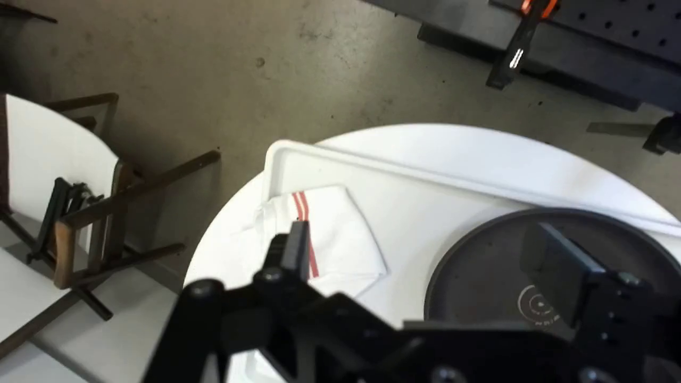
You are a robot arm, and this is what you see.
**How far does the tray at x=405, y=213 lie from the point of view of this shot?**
58.5 cm.

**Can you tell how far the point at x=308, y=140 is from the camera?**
That's 145.2 cm.

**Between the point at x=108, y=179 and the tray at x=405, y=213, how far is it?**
Roughly 102.2 cm.

